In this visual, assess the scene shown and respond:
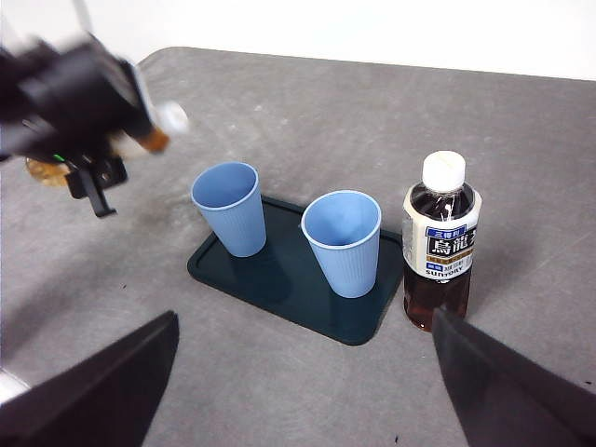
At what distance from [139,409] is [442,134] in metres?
0.644

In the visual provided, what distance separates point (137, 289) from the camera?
554 millimetres

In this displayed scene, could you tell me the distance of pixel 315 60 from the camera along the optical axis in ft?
2.922

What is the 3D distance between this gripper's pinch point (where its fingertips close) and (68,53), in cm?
28.1

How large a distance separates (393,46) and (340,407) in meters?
0.662

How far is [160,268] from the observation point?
571mm

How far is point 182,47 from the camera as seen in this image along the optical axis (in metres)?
1.047

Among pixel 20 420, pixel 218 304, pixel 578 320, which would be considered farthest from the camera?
pixel 218 304

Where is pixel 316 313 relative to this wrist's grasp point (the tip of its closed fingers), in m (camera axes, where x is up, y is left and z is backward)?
(-0.075, -0.011, -0.357)

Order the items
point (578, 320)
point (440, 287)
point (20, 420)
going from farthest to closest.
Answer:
point (578, 320), point (440, 287), point (20, 420)

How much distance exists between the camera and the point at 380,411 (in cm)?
40.4

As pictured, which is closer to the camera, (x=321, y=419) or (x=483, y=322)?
(x=321, y=419)

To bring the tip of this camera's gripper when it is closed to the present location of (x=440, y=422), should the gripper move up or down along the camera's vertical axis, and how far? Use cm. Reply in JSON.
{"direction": "down", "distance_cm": 15.5}

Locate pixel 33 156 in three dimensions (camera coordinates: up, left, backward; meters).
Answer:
(0.051, 0.213, -0.330)

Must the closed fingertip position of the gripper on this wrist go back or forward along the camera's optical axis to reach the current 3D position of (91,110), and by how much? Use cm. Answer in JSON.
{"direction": "forward", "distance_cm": 18.3}

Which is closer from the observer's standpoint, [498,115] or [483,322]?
[483,322]

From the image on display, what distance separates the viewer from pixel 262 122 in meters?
0.768

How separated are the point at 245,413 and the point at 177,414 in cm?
7.3

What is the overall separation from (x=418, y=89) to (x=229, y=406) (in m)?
0.604

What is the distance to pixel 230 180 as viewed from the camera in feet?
1.746

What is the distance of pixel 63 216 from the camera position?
0.681m

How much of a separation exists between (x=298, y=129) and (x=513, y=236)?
390mm

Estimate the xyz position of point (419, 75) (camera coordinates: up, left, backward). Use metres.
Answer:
(0.273, -0.212, -0.785)

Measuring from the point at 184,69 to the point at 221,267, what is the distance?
0.608 meters

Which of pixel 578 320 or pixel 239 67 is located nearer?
pixel 578 320

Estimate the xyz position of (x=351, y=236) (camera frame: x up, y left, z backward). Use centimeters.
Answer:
(-1.6, -5.4, -49.0)

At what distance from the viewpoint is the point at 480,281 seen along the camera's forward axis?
480 mm
